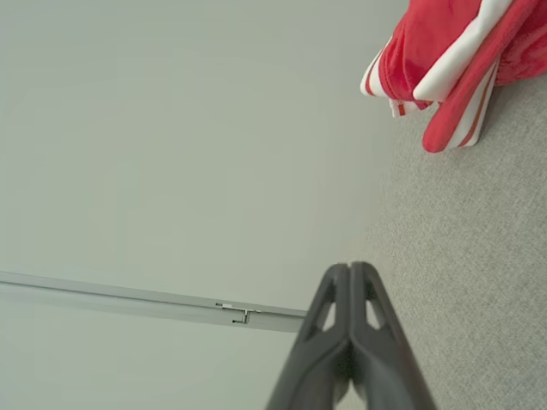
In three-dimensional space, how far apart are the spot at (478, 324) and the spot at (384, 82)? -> Roughly 12.9 cm.
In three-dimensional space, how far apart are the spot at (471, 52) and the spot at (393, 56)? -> Roughly 4.9 cm.
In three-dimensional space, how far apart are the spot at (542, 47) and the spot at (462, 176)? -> Roughly 7.6 cm.
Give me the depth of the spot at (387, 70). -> The camera is 21.4 cm from the spot at (387, 70).
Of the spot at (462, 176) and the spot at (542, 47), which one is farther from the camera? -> I think the spot at (462, 176).
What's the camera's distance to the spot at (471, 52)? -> Approximately 16.8 cm.
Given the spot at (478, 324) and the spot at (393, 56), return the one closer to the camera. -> The spot at (478, 324) is in front.
